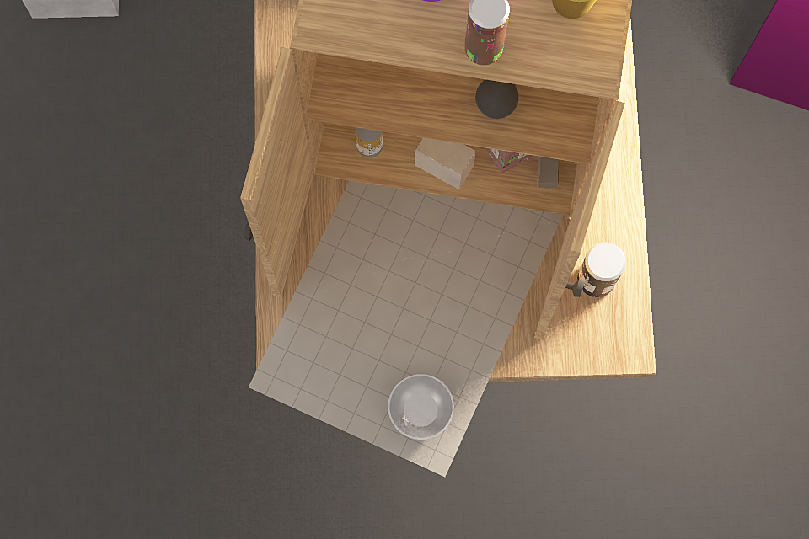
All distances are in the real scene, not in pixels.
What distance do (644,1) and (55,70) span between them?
4.563 feet

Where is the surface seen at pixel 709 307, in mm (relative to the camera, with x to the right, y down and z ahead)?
(682, 86, 3431)

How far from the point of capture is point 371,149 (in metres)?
2.617

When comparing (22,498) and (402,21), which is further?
(22,498)

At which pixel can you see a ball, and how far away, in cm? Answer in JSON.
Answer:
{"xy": [496, 98], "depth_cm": 232.3}

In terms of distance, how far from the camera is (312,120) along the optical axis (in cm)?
238.4

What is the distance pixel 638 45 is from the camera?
11.774 ft

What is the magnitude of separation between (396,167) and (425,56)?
56.3 centimetres

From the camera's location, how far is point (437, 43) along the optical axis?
6.931 ft

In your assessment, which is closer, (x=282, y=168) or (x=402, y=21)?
(x=402, y=21)

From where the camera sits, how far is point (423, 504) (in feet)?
10.888

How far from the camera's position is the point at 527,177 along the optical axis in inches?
104.45

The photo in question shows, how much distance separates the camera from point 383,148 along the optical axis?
2.665m

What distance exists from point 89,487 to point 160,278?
0.487 meters

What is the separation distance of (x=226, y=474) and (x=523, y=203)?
3.511 feet

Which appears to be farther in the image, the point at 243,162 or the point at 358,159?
the point at 243,162

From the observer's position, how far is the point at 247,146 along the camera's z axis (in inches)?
138.64

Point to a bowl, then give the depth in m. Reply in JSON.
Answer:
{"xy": [420, 407], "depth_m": 2.552}

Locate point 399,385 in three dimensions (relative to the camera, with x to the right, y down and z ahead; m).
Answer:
(-0.009, 0.192, 2.533)
